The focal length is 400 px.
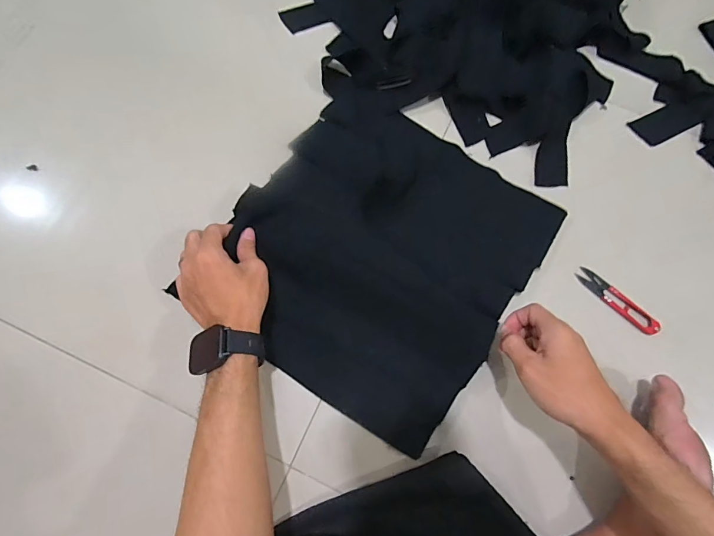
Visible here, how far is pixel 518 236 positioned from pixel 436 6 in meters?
0.344

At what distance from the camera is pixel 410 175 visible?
0.498m

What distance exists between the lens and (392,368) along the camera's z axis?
1.472 ft

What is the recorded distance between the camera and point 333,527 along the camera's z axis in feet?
1.326

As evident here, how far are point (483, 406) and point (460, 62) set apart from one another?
1.476 feet

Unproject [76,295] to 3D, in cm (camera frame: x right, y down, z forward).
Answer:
(-32.9, 3.3, 47.7)

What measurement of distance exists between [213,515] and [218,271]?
0.205 meters

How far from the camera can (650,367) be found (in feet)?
1.519

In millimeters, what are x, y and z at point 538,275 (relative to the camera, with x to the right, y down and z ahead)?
(219, 9, 480)

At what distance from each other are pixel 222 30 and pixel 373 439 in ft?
2.028

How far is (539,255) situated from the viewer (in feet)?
1.592

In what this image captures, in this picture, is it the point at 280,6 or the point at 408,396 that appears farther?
the point at 280,6

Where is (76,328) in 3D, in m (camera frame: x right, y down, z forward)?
(-0.324, 0.070, 0.469)

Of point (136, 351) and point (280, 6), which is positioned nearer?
point (136, 351)

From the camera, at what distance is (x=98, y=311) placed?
0.472 meters

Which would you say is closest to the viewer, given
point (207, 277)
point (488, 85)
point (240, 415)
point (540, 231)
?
point (240, 415)

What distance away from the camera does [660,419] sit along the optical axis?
39.6 cm

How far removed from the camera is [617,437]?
313 millimetres

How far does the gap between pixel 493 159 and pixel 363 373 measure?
12.78 inches

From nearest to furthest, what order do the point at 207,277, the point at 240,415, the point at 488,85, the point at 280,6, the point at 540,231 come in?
1. the point at 240,415
2. the point at 207,277
3. the point at 540,231
4. the point at 488,85
5. the point at 280,6

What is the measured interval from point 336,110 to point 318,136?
0.049 metres

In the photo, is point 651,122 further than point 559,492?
Yes

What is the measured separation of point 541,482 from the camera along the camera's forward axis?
1.399 feet
